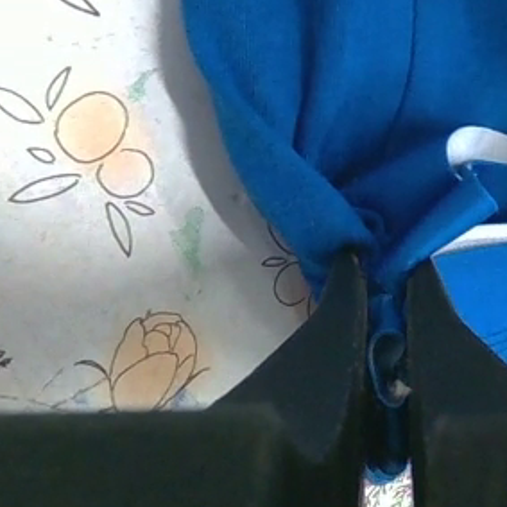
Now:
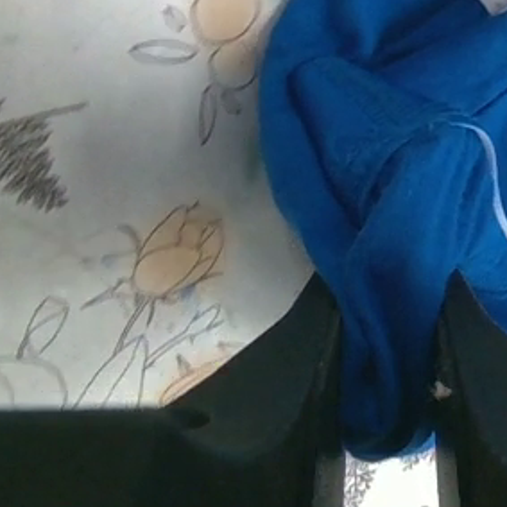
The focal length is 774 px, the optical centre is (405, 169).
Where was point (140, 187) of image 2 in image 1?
[80, 319]
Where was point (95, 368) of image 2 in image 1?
hidden
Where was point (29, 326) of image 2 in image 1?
hidden
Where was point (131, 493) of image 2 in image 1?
on the gripper
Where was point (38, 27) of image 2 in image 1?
out of view
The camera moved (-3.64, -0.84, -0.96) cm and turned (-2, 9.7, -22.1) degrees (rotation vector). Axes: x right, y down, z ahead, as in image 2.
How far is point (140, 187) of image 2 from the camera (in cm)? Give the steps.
In image 1: (80, 319)
Lens distortion: small
Without the rotation = (80, 319) rotated by (2, -9.7, 22.1) degrees = (-115, 133)
Shift in x = -115 - 140 = -255 px
Pixels from centre = -115 - 405 = -520 px
Depth = (focal length × move right - pixels from centre × move ahead) / shift = (774 × (-3.64) - (-520) × (-0.96)) / (-255) = (-2817.36 - 499.2) / (-255) = -3316.56 / (-255) = 13.0 cm
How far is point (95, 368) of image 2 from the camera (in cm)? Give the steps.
In image 1: hidden, so can't triangulate
Depth ≈ 13.5 cm
